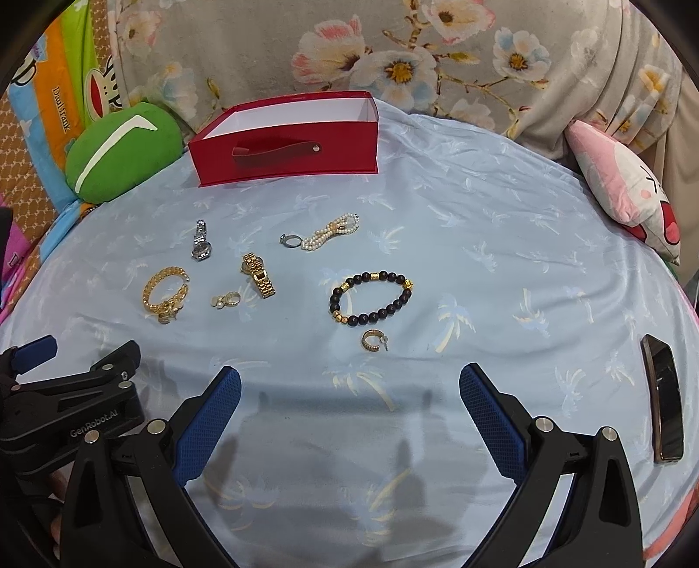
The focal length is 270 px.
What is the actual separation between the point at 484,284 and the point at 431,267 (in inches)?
2.17

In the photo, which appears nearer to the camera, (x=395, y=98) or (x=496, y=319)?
(x=496, y=319)

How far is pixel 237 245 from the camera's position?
282 mm

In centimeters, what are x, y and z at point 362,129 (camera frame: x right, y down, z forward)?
(1.7, -24.6, 35.4)

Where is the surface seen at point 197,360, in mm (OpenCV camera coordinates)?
(-120, 52, 183)

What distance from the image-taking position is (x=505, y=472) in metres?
0.062

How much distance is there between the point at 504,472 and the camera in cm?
6.2

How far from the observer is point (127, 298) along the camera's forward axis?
0.746ft

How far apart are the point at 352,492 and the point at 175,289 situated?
0.244m

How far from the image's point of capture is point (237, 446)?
14.2 centimetres

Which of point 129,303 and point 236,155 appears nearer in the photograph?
point 129,303

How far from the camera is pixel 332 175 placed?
40.8 cm

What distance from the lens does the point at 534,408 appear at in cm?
15.2

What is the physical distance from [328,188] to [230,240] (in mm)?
165

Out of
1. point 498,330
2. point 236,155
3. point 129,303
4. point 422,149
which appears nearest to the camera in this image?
point 498,330

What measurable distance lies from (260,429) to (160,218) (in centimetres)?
37.7

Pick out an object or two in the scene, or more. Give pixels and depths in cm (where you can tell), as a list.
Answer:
- gold hoop earring (374, 340)
- green cushion (122, 154)
- gold chain bracelet (166, 289)
- open red box (285, 150): 36.4 cm
- small pearl earring (227, 301): 22.6 cm
- phone (663, 399)

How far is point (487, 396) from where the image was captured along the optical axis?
0.084 m
